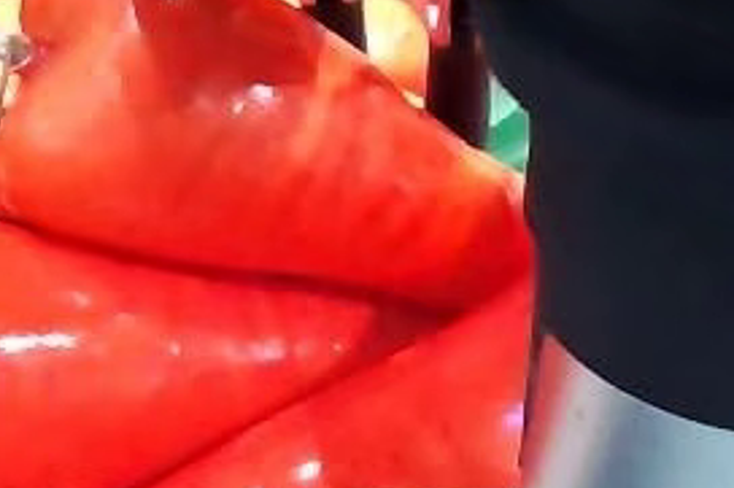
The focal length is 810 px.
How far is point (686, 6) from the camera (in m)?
0.051
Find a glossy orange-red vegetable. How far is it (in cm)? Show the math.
Pixel: (187, 125)
Endpoints: (244, 269), (301, 14)
Apparent size = √((301 - 244)² + (269 - 14)²) = 261 px
True size ≈ 4.0 cm
Depth = focal length × true size / apparent size = 810 × 4.0 / 261 = 12.4 cm
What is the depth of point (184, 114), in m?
0.115
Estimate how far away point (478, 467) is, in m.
0.118
